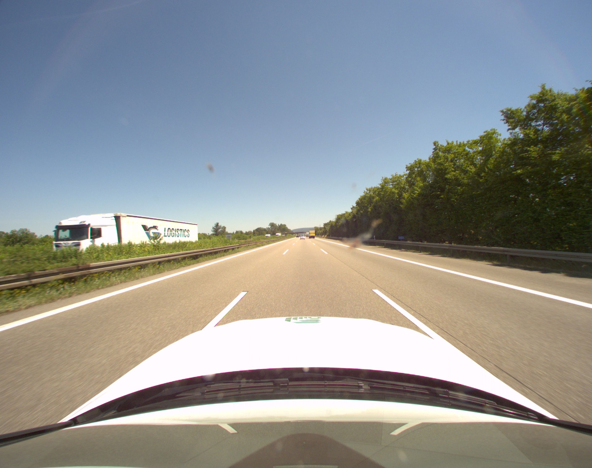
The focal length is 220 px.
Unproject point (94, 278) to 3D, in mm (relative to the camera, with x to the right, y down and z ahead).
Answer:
(-6600, 1461, 7125)

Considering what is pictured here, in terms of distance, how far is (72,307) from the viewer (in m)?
4.91

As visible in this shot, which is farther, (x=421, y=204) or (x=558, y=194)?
(x=421, y=204)

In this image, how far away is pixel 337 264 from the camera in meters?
11.1

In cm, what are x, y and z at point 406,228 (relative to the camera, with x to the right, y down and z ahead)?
(1283, -51, 2667)

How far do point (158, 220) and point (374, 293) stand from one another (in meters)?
24.5

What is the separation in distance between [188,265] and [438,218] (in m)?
20.7

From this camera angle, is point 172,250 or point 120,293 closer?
point 120,293

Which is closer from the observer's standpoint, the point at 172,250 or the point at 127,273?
the point at 127,273

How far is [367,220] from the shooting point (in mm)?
42604

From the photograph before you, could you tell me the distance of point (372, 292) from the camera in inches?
231

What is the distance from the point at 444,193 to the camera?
1949 centimetres

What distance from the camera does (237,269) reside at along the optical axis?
10.0m

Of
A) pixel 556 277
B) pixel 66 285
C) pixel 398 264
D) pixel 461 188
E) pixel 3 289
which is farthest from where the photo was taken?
pixel 461 188

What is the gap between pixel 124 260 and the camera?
8249mm

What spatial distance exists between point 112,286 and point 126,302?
2.54 metres

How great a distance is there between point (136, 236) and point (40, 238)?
75.3ft

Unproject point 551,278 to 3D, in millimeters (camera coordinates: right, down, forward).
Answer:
(8014, 1441, 7063)

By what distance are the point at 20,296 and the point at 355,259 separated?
42.3ft

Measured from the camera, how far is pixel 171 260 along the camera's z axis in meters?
11.7

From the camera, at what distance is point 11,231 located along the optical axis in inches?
1128

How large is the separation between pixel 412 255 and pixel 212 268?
1280 cm

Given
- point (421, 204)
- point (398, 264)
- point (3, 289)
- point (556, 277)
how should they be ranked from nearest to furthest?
point (3, 289), point (556, 277), point (398, 264), point (421, 204)
